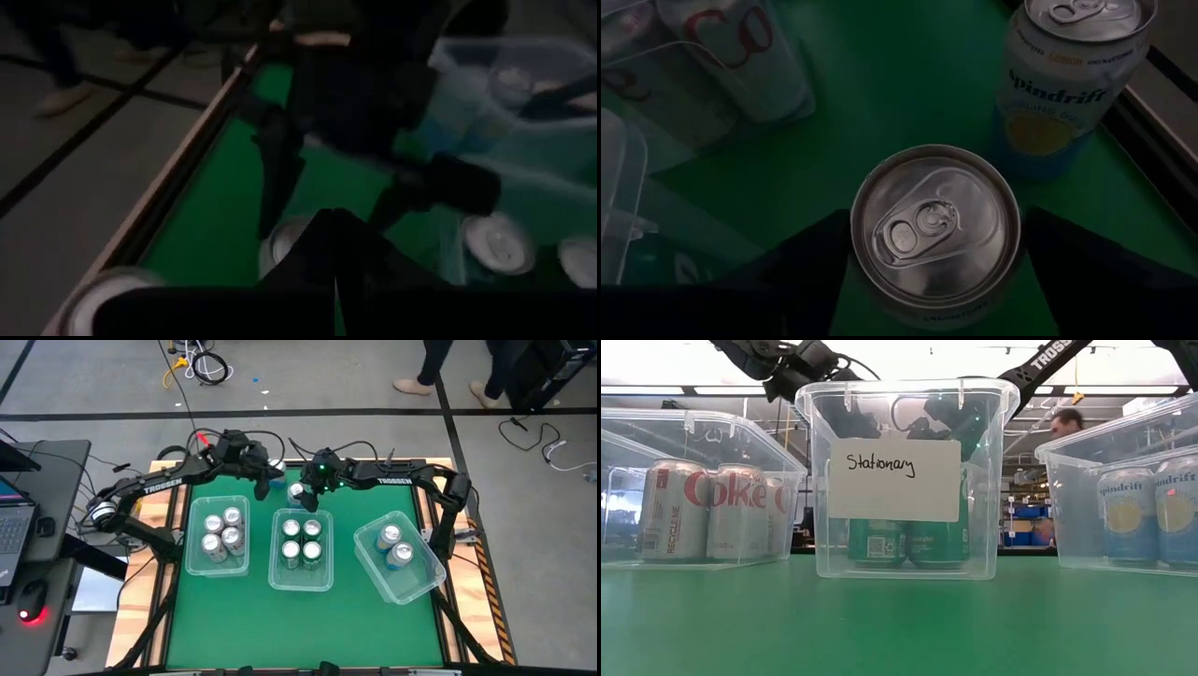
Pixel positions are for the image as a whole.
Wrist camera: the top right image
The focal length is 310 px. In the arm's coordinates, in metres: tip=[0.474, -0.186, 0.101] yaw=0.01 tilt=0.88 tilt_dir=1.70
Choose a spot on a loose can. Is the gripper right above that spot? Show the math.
Loose can: at (934, 229)
Spot straight below the gripper: (931, 221)
Offset right in the image ≈ 0.001 m
Offset up in the image ≈ -0.004 m
Image right, in the arm's axes = (cos(yaw), sin(yaw)) = (cos(0.01), sin(0.01)) = (1.000, 0.010)
Image up, in the arm's axes = (-sin(yaw), cos(yaw)) = (-0.010, 1.000)
Move = offset right × image right + offset up × image up = 0.001 × (1.000, 0.010) + (-0.004) × (-0.010, 1.000) = (0.001, -0.004) m
Goal = tip + move = (0.474, -0.186) + (0.001, -0.004) = (0.475, -0.190) m
Length of the move = √(0.001² + (-0.004)²) = 0.004 m
Lined up (within 0.02 m)? 0.004 < 0.02, so yes
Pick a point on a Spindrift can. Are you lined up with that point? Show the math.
Spindrift can: at (1067, 79)
Spot straight below the gripper: (931, 221)
Offset right in the image ≈ 0.067 m
Offset up in the image ≈ 0.067 m
Image right, in the arm's axes = (cos(yaw), sin(yaw)) = (cos(0.01), sin(0.01)) = (1.000, 0.010)
Image up, in the arm's axes = (-sin(yaw), cos(yaw)) = (-0.010, 1.000)
Move = offset right × image right + offset up × image up = 0.067 × (1.000, 0.010) + 0.067 × (-0.010, 1.000) = (0.066, 0.068) m
Goal = tip + move = (0.474, -0.186) + (0.066, 0.068) = (0.540, -0.118) m
Length of the move = √(0.066² + 0.068²) = 0.095 m
Lined up (within 0.02 m)? 0.095 ≥ 0.02, so no
